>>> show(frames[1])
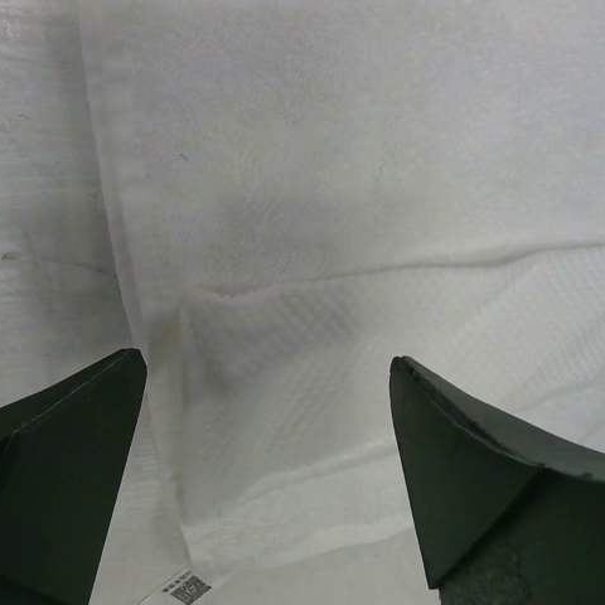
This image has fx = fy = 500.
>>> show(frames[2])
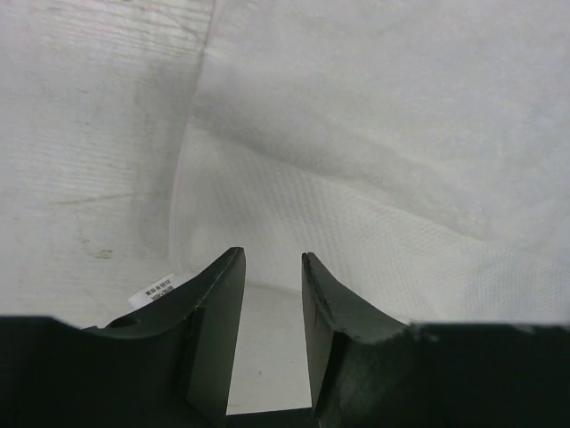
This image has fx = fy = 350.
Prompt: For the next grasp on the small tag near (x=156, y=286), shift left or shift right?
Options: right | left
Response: left

